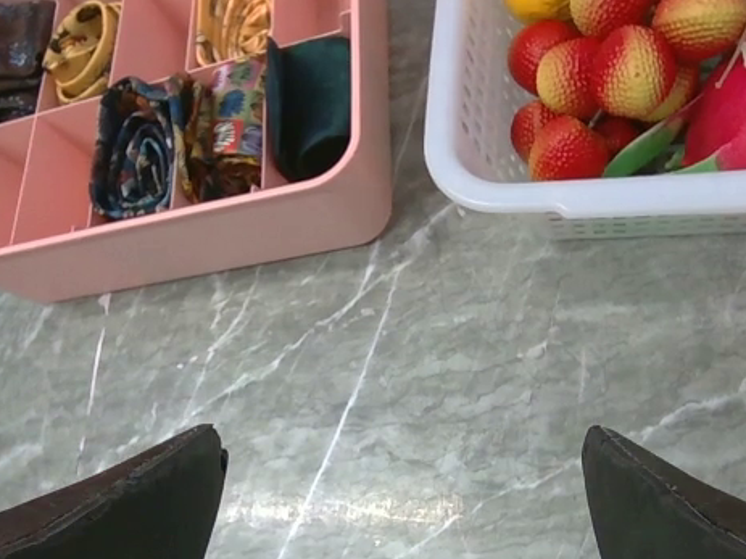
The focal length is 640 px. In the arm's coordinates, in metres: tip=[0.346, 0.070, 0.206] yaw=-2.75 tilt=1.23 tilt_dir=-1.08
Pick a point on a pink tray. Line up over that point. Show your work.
Pink tray: at (47, 247)
Where the gripper would land: (527, 523)
Offset right in the image ≈ -0.258 m
Offset up in the image ≈ 0.155 m
Image right, in the arm's axes = (cos(yaw), sin(yaw)) = (cos(-2.75), sin(-2.75)) = (-0.924, -0.382)
Image up, in the arm's axes = (-sin(yaw), cos(yaw)) = (0.382, -0.924)
Move = offset right × image right + offset up × image up = -0.258 × (-0.924, -0.382) + 0.155 × (0.382, -0.924) = (0.298, -0.045) m
Goal = tip + move = (0.346, 0.070) + (0.298, -0.045) = (0.644, 0.025) m
Length of the move = √(0.298² + (-0.045)²) = 0.301 m
Already lined up (within 0.02 m)? 0.301 ≥ 0.02, so no
